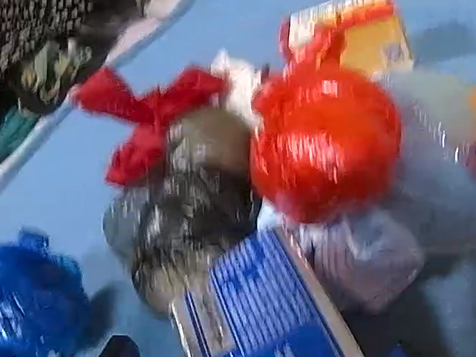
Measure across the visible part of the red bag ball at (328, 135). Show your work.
Real size: about 5.7 cm
Opposite edges: (263, 197), (380, 86)
Size in the image = sqrt((380 - 263)^2 + (197 - 86)^2) = 161 px
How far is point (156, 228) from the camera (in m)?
0.213
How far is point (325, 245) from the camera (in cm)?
16.5
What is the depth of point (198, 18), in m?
0.516
